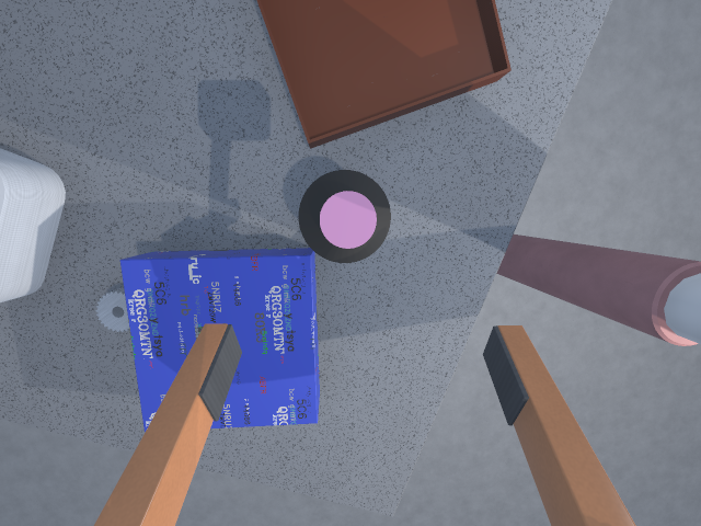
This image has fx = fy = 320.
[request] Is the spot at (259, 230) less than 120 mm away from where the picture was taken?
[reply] no
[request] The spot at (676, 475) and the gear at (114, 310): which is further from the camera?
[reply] the spot at (676, 475)
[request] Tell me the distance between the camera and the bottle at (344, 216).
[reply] 167 mm
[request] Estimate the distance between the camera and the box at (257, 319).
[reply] 271 mm
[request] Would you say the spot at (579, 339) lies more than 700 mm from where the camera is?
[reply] yes
